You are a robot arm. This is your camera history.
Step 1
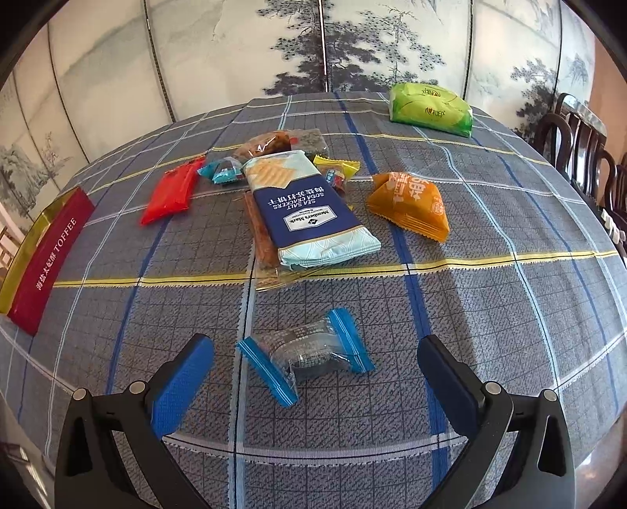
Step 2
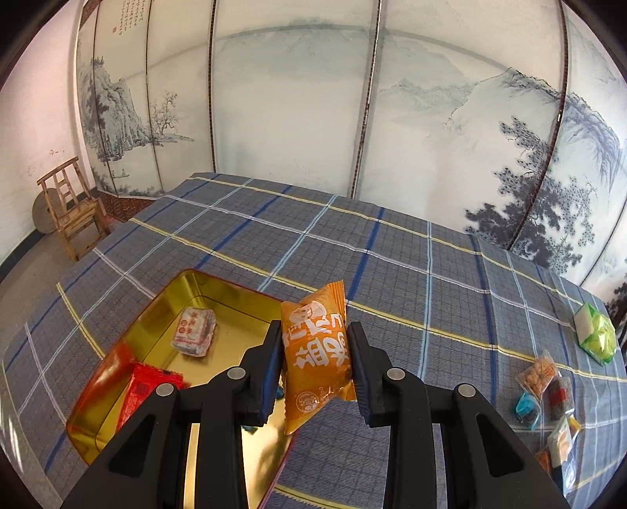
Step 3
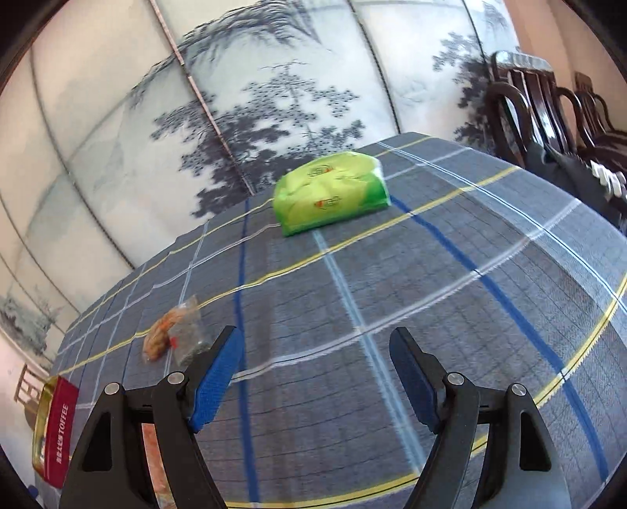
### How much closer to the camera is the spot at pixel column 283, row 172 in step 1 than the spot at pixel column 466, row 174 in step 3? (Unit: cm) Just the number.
9.1

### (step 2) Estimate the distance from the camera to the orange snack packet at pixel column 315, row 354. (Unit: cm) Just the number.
9.6

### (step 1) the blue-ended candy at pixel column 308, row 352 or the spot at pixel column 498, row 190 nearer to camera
blue-ended candy at pixel column 308, row 352

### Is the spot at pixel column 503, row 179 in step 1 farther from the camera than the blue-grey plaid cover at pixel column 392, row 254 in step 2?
No.

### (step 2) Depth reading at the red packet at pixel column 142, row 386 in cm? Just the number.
16.5

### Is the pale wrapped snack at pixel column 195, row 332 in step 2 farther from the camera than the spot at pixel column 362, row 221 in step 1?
Yes.

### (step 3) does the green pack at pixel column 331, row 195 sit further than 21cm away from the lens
Yes.

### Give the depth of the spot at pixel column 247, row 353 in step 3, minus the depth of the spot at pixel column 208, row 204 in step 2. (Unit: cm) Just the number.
-26.0

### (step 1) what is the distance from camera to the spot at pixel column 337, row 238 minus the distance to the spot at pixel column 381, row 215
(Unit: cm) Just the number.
-4.4

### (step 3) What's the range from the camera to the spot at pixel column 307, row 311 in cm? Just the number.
20.3

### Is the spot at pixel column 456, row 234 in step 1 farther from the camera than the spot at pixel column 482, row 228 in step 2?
No.

